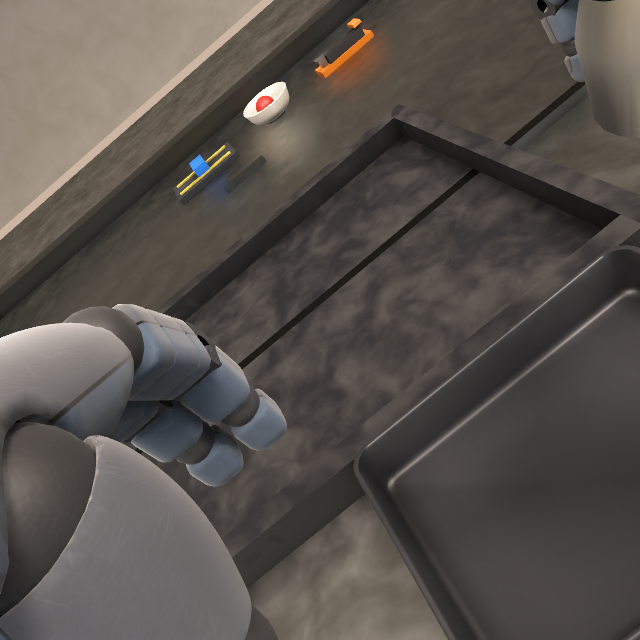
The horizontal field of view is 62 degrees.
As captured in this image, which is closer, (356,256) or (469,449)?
(469,449)

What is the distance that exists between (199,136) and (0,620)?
5.003 ft

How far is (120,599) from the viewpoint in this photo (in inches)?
2.51

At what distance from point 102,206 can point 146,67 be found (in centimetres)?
573.3

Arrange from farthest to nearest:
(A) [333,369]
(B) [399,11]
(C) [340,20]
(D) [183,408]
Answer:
(C) [340,20] > (B) [399,11] > (A) [333,369] > (D) [183,408]

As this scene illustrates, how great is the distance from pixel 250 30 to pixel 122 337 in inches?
256.26

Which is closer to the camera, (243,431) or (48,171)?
(243,431)

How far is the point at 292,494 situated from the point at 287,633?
0.380 feet

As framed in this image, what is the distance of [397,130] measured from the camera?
2.706 feet

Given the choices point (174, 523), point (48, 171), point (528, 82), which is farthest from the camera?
point (48, 171)

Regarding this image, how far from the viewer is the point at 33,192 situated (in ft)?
21.475

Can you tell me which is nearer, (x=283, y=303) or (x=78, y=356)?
(x=78, y=356)

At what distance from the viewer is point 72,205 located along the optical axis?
212.03 inches

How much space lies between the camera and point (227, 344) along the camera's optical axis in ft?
2.462

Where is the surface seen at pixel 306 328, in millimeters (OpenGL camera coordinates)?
(-17, -11, -675)

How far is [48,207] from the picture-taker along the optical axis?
5.918m

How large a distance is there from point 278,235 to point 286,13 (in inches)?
212.81

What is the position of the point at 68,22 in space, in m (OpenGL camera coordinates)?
(-2.752, 3.256, -5.827)

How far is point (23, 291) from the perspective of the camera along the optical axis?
4.908 ft

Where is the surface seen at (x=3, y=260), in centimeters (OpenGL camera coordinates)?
(-331.1, 62.2, -557.0)

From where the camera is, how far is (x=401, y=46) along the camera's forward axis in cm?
113.7

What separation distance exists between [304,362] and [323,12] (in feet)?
3.870

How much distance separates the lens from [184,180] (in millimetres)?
1320
